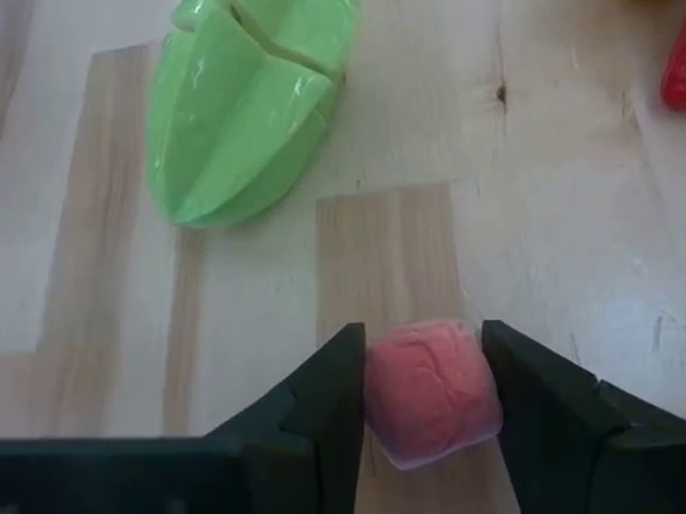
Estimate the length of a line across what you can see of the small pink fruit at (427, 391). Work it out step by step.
True size ≈ 2.6 cm
Opposite edges: (403, 326), (451, 453)
Apparent size = √((451 - 403)² + (453 - 326)²) = 136 px
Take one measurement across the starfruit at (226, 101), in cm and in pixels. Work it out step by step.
True size ≈ 4.6 cm
Opposite edges: (153, 83), (327, 127)
Apparent size = √((327 - 153)² + (127 - 83)²) = 179 px
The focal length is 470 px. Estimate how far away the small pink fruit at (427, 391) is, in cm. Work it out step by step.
Distance = focal length × true size / apparent size = 470 × 2.6 / 136 = 9.0 cm
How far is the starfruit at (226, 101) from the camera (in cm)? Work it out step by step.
Distance = focal length × true size / apparent size = 470 × 4.6 / 179 = 12.1 cm
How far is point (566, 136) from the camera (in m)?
0.126
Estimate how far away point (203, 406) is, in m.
0.122
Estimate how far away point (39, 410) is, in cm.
13.1
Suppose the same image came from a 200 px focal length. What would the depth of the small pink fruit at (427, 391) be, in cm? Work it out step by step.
Distance = focal length × true size / apparent size = 200 × 2.6 / 136 = 3.8 cm
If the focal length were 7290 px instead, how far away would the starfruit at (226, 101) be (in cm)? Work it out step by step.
Distance = focal length × true size / apparent size = 7290 × 4.6 / 179 = 187.3 cm
